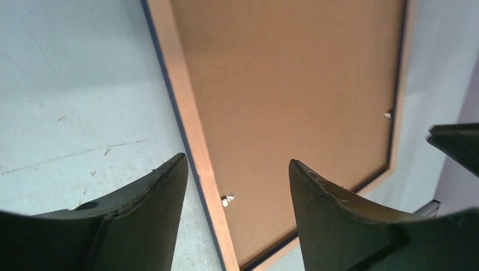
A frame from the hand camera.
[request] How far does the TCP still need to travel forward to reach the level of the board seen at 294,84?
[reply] 128 millimetres
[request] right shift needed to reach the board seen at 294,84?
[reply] yes
